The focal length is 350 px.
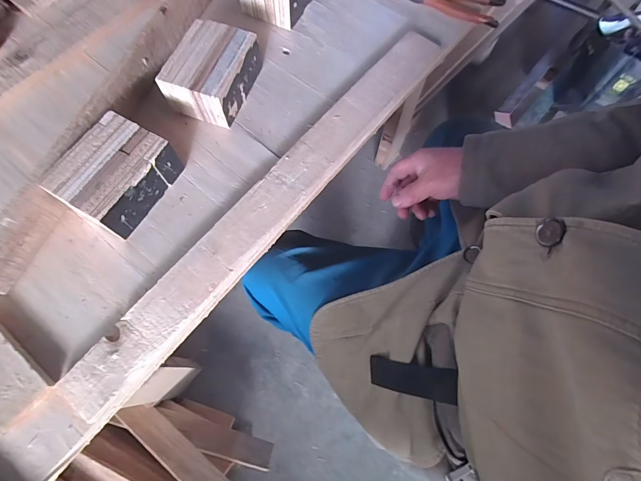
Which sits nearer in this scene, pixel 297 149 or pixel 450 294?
pixel 450 294

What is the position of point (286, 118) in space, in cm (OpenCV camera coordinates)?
(-5.0, -17.6, 50.8)

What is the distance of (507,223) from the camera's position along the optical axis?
0.915 feet

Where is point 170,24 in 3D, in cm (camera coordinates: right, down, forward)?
(-21.6, -31.2, 50.6)

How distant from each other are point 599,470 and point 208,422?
876 millimetres

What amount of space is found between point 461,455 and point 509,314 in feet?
0.675

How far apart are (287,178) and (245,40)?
0.198m

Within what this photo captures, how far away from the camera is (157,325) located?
0.386 metres

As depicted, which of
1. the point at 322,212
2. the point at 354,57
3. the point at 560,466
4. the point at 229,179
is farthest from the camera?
the point at 322,212

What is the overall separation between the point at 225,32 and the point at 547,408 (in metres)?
0.535

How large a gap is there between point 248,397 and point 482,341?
2.778 feet

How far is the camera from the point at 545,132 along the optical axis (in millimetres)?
394

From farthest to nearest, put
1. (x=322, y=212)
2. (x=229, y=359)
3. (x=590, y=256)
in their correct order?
(x=322, y=212), (x=229, y=359), (x=590, y=256)

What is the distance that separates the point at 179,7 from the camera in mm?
513

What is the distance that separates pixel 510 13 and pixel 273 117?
1.238 metres

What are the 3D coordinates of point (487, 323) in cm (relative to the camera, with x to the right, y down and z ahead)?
(12.8, 6.4, 26.9)

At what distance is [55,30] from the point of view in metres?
0.527

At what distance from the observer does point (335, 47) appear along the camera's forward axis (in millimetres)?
560

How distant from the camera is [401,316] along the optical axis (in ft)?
1.362

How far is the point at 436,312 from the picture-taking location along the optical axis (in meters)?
0.398

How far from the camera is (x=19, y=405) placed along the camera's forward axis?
35.8cm

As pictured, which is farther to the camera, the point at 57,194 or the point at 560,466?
the point at 57,194
